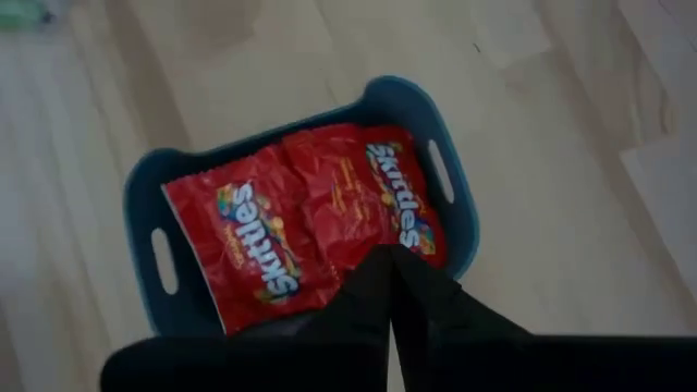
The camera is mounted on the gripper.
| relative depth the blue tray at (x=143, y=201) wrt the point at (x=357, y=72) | -2.4 inches |
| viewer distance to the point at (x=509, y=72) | 8.9 inches |
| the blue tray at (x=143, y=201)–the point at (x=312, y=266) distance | 3.4 inches |
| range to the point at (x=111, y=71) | 9.3 inches |
